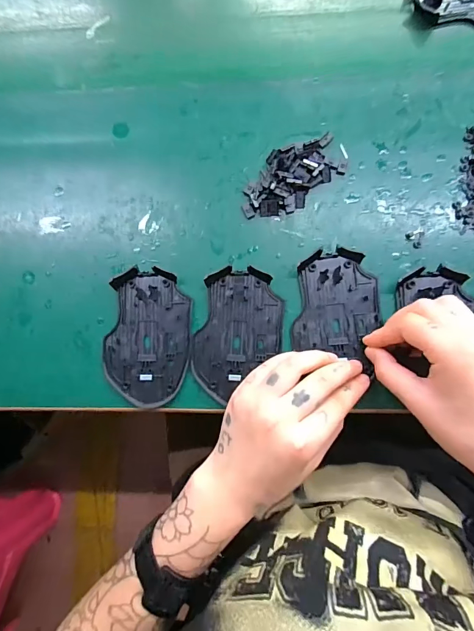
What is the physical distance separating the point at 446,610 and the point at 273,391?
0.480 ft

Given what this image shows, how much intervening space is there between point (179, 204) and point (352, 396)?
0.716 feet

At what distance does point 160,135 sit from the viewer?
1.102 feet

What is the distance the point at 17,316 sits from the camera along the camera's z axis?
33.4 centimetres

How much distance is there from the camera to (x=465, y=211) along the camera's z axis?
1.065 ft

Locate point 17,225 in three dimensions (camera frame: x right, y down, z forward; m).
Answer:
(-0.204, -0.084, 0.338)

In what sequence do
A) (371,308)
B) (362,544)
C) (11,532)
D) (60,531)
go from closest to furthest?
(362,544)
(371,308)
(11,532)
(60,531)

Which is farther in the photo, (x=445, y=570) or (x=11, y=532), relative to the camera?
(x=11, y=532)

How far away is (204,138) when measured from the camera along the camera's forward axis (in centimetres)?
33.8

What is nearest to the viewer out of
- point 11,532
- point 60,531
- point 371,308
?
point 371,308

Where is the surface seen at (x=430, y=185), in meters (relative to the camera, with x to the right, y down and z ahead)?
(0.169, -0.115, 0.329)

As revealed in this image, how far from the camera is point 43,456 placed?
102.0cm

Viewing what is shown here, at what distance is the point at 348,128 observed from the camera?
33.2 cm

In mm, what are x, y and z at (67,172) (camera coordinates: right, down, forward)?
(-161, -136, 342)

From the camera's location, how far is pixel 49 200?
33.8 cm

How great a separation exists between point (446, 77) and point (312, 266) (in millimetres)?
213

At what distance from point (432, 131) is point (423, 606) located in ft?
1.140

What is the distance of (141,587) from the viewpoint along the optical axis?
30.5cm

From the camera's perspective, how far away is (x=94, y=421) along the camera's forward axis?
107.3cm

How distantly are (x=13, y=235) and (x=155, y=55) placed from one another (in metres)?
0.223

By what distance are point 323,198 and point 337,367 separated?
0.491ft

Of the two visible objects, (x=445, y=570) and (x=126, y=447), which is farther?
(x=126, y=447)

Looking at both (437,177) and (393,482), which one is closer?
(437,177)
